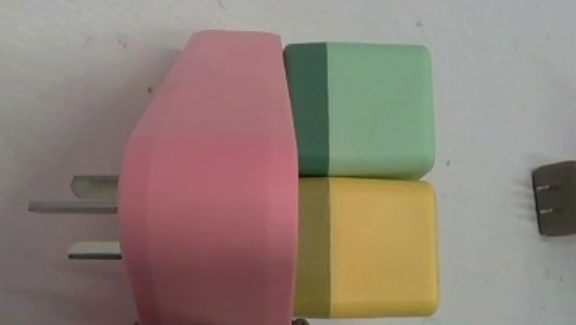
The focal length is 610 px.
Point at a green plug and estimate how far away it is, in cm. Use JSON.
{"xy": [365, 108], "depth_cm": 17.5}
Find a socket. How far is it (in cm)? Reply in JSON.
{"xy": [215, 255], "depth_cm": 10.2}
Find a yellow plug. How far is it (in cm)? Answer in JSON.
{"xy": [373, 246], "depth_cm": 16.9}
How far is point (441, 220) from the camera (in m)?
0.294
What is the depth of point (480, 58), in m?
0.329
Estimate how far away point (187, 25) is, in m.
0.222
